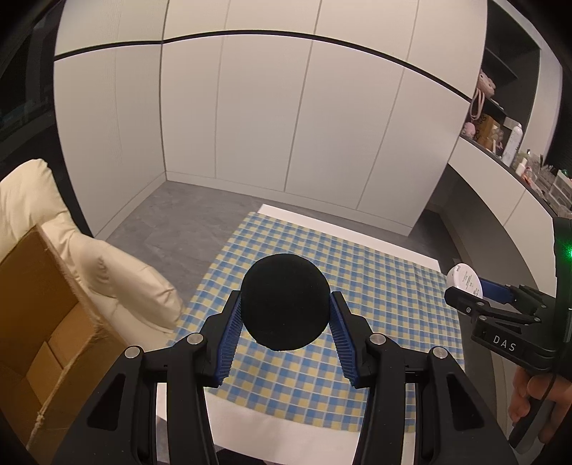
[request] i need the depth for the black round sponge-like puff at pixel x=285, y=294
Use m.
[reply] 0.106
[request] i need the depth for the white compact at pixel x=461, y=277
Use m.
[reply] 0.171
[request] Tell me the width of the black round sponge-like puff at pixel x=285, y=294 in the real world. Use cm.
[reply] 4.4
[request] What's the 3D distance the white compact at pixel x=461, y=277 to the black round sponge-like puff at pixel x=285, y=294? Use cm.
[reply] 19.6
